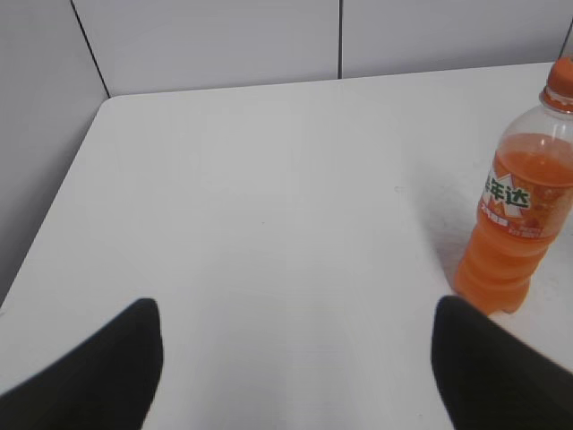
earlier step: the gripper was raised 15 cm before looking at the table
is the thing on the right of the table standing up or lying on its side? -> standing up
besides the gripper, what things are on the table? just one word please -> bottle
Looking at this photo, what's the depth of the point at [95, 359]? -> The point at [95, 359] sits about 8.7 centimetres away.
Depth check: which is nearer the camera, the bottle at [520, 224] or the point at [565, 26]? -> Looks like the bottle at [520, 224].
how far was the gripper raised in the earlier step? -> 15 cm
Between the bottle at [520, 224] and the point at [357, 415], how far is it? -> About 19.7 centimetres apart.
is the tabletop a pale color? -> yes, the tabletop is a pale white or light grey.
